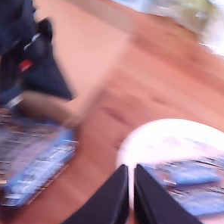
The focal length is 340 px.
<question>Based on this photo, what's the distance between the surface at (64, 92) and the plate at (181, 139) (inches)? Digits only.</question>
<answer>9.7</answer>
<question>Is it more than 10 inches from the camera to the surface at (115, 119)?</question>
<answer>yes</answer>
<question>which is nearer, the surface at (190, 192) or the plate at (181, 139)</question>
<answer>surface at (190, 192)</answer>
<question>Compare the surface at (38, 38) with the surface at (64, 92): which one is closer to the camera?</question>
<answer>surface at (38, 38)</answer>
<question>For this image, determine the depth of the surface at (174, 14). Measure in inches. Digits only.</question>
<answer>30.2</answer>
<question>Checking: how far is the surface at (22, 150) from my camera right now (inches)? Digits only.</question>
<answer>17.1</answer>
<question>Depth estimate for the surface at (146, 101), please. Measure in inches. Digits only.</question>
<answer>23.9</answer>
